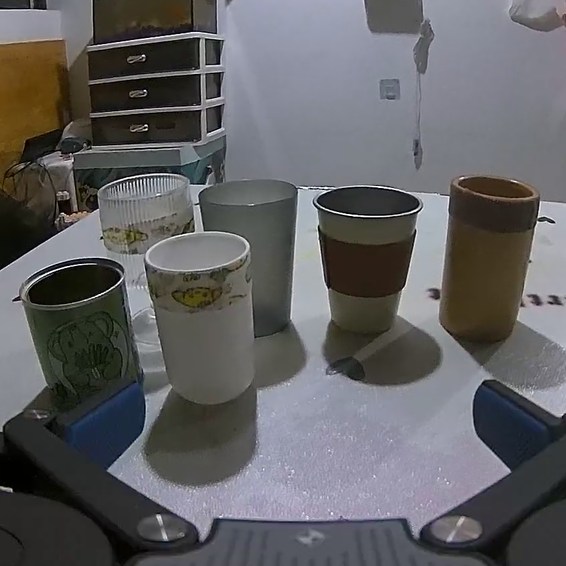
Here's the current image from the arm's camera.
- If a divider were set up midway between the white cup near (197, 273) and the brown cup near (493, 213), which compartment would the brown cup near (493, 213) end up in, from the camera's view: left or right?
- Right
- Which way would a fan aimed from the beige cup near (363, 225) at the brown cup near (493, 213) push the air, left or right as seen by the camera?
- Right
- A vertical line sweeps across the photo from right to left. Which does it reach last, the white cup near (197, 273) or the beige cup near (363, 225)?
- The white cup
